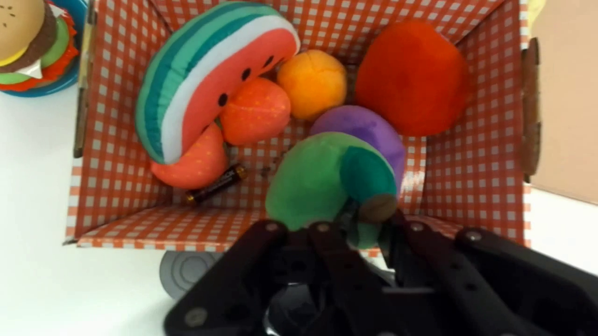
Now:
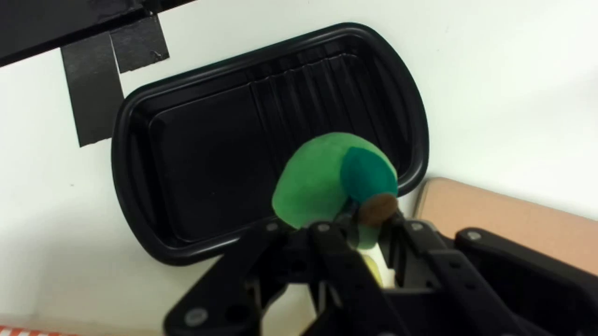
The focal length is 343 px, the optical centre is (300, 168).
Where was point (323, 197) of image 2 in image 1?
moved
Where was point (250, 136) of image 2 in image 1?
out of view
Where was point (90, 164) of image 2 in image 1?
out of view
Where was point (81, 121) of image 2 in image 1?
out of view
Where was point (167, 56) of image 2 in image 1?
out of view
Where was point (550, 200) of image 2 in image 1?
out of view
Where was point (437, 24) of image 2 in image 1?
out of view
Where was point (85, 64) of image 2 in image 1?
out of view
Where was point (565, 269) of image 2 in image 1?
on the gripper
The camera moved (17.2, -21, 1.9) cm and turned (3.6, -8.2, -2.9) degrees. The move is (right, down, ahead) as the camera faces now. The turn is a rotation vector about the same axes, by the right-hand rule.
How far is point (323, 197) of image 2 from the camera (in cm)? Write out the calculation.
Same point in image 1: it moved, so can't triangulate
Estimated depth: about 16.1 cm
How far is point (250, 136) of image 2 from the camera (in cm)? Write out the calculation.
Same point in image 1: out of view, so can't triangulate
Estimated depth: about 30.0 cm
